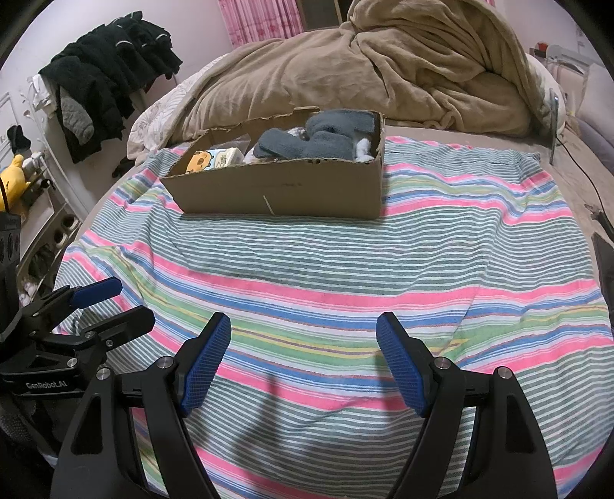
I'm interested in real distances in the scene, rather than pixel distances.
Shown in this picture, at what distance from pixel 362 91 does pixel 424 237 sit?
1.224 ft

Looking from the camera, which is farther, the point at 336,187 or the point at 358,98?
the point at 358,98

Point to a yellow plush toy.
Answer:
(14,177)

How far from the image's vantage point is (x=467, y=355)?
121mm

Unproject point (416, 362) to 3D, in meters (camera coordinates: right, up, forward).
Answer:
(0.042, -0.041, 0.074)

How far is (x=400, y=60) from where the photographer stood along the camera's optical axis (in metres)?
0.33

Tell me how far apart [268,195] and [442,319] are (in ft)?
0.61

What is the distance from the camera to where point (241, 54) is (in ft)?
1.78

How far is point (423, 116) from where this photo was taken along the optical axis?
0.39m

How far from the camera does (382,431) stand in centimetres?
11.3

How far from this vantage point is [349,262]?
193 mm

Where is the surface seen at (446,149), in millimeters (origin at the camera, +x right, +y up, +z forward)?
(210, 149, 276)

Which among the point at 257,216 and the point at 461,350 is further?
the point at 257,216

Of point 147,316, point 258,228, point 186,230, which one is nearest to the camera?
point 147,316

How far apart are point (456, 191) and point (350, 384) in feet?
0.73

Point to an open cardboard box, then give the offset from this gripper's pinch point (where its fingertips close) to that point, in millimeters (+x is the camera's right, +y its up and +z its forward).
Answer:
(276, 188), offset (-26, 95, 84)

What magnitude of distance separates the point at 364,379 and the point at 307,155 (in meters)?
0.18

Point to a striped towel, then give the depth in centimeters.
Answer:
(345, 261), 19.3 centimeters

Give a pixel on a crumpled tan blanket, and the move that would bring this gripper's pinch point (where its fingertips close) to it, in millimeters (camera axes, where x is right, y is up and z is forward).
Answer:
[384,69], offset (162, 403, 222)

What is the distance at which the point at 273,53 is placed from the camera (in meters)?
0.52

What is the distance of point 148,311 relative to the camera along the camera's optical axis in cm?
12.7
